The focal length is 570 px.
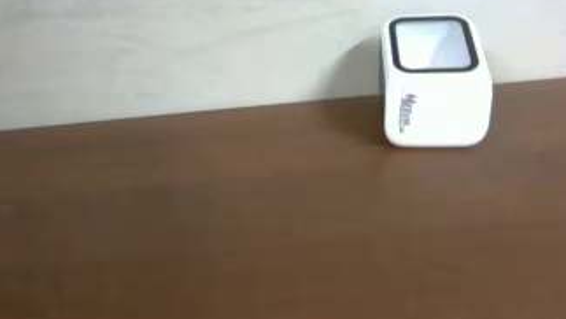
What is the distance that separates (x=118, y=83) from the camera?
605 millimetres

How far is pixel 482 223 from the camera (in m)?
0.429

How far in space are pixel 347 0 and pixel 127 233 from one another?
33.7cm

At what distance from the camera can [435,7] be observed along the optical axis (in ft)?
2.033

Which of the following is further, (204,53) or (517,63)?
(517,63)

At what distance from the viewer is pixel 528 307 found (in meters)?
0.350

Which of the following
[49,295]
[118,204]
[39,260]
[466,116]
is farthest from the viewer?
[466,116]

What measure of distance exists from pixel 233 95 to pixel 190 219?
0.739 feet

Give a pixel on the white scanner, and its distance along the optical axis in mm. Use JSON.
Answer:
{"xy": [435, 83], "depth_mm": 514}

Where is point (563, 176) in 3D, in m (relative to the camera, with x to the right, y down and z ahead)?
(0.226, 0.014, 0.485)

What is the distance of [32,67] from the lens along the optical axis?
58.3 centimetres

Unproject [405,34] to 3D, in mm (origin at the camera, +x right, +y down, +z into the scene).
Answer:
(115, -119, 565)

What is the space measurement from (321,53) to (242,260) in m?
0.301

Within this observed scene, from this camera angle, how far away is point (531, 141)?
1.785 feet

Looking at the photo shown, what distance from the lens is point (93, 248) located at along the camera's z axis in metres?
0.408

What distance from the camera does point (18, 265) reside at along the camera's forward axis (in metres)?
0.389

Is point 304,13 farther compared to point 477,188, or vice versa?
point 304,13

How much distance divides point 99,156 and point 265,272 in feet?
0.798
